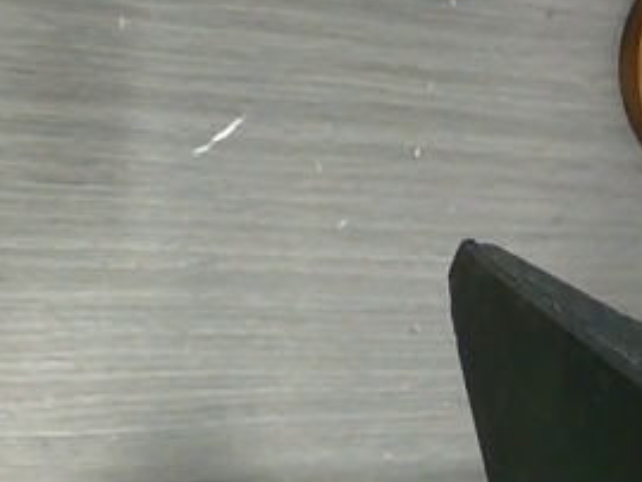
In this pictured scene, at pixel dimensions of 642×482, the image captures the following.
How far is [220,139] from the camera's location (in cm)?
35.1

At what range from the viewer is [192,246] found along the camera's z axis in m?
0.351

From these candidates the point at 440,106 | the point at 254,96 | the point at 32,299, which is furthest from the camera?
the point at 440,106

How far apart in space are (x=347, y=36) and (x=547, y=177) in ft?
0.354

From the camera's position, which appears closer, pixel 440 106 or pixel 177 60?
pixel 177 60

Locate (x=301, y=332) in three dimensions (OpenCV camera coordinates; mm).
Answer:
(-8, 35, 373)

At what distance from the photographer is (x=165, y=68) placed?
13.35 inches

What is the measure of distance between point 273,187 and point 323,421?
9.5 cm

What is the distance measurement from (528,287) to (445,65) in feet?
0.890

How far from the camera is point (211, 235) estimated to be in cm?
35.3

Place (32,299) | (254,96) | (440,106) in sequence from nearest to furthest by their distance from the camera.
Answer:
(32,299)
(254,96)
(440,106)

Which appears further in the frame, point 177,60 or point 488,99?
point 488,99

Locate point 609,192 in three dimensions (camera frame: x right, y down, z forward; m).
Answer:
(0.123, -0.022, 0.423)

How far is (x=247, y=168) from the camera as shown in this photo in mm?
356

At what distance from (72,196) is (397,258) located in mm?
133

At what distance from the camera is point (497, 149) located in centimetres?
39.9

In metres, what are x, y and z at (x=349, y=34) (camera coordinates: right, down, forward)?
(0.011, -0.081, 0.367)

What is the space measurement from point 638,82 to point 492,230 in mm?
89

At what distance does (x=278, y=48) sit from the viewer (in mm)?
355

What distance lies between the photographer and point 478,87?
39.2cm

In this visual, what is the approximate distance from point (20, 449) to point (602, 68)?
28.4 centimetres

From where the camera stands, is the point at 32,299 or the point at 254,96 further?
the point at 254,96

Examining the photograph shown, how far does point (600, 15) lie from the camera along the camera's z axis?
412 millimetres
